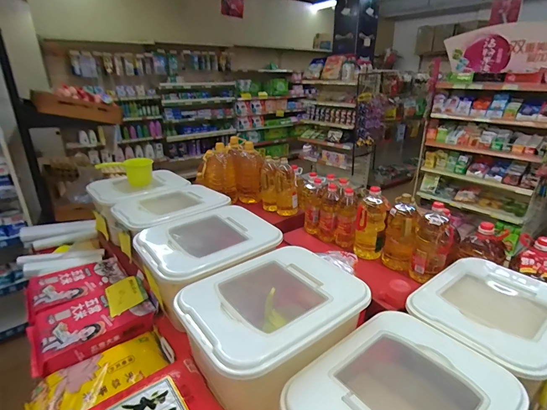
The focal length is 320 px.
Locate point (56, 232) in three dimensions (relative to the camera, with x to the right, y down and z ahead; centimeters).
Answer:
(-131.0, 16.5, 192.7)

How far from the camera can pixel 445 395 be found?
0.67 m

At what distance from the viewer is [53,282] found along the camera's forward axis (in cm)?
133.2

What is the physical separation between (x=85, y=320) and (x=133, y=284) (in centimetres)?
19.2

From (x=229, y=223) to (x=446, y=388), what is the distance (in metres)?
0.80

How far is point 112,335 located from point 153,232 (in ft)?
1.17

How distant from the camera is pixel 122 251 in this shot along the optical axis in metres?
1.43

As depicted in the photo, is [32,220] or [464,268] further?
[32,220]

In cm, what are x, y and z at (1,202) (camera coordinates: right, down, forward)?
(-175.8, -1.8, 207.1)

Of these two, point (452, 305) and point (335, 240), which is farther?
point (335, 240)

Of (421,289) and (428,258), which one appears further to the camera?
(428,258)

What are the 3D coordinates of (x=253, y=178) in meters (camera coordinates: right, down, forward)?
(-0.113, -0.151, 1.818)

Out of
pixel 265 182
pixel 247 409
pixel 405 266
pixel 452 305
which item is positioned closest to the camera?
pixel 247 409

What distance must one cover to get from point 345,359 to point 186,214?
32.85 inches

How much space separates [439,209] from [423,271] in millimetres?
227

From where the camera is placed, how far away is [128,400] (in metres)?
0.70

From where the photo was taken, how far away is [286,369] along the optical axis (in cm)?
83.7

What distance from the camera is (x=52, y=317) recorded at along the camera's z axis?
1.11 metres

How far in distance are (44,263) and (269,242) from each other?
1183mm

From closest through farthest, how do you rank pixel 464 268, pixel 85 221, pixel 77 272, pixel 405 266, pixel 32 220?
1. pixel 464 268
2. pixel 405 266
3. pixel 77 272
4. pixel 85 221
5. pixel 32 220

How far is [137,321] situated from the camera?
108.5cm

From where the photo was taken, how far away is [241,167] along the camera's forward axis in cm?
174.9

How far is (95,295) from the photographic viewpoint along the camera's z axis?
121.4cm
